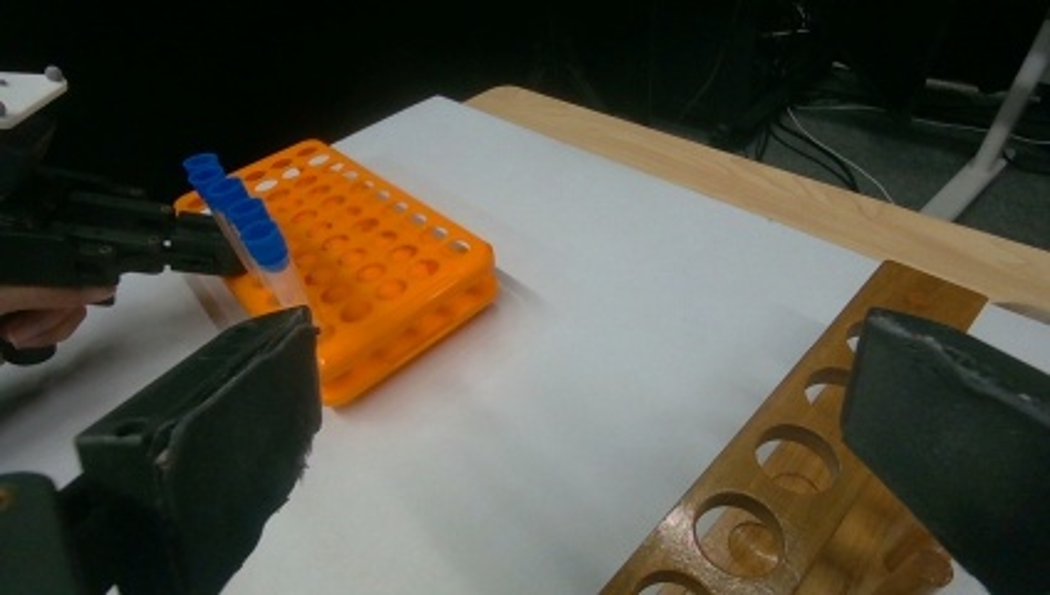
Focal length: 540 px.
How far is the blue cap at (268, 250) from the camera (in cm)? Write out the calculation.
Actual span ≈ 2.2 cm
Edges: (253, 221), (277, 268)
Span in pixels = √((277 − 253)² + (268 − 221)²) = 53 px
Depth = focal length × actual span ÷ span in pixels = 540 × 2.2 ÷ 53 = 22.4 cm
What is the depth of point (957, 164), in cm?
147.2
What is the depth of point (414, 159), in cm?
50.3
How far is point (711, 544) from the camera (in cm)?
21.1
